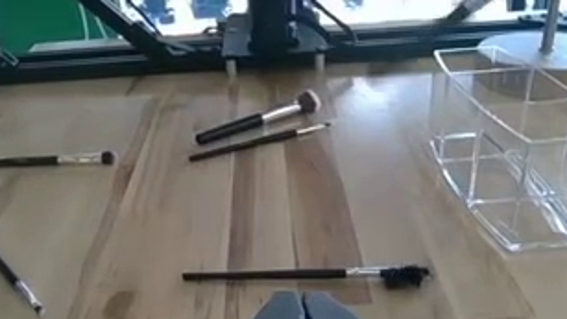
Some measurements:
(1) Find which of pixel (542, 229) and pixel (96, 177) lies farther from the camera.
1) pixel (96, 177)
2) pixel (542, 229)
Solution: 1
(2) In the actual world, pixel (187, 148) is how far from pixel (479, 174)?
1) 0.254 metres
2) 0.425 metres
3) 0.152 metres
Solution: 1
(3) Give the depth of pixel (176, 253) relative to the camera.
1) 0.402 metres
2) 0.275 metres
Solution: 1
(4) So how far away from us is pixel (152, 194) in this picture?
1) 0.477 metres
2) 0.279 metres
Solution: 1
(5) What's nearer the camera in this picture, pixel (433, 277) or pixel (187, 148)?
1) pixel (187, 148)
2) pixel (433, 277)
Solution: 2
(6) Would you say pixel (479, 174) lies more than 0.9 metres from where the camera is?
1) Yes
2) No
Solution: 2
(7) distance pixel (176, 253) and pixel (96, 177)
1) 0.145 metres
2) 0.257 metres
Solution: 1
